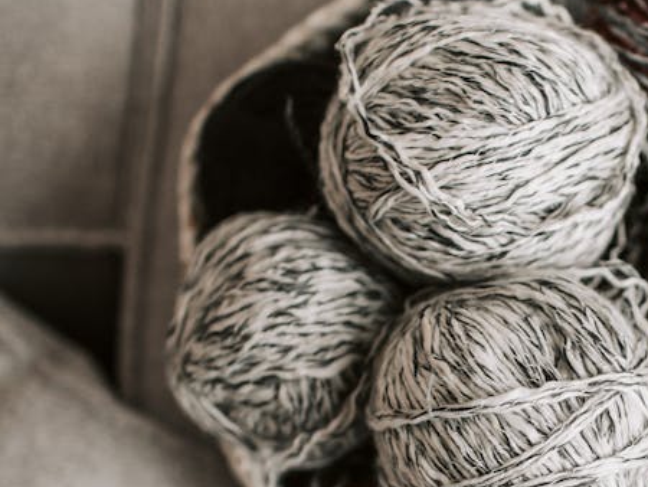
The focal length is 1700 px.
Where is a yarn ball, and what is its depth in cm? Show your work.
Position in the image: (480, 139)
Edges: (323, 133), (642, 141)
Size in pixels = √((642 - 323)² + (141 - 133)²) = 319 px
Physical size ≈ 10.0 cm
Depth = focal length · physical size / size in pixels = 1700 · 10.0 / 319 = 53.3 cm
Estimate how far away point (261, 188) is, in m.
0.602
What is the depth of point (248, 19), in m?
0.683
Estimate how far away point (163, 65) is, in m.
0.691
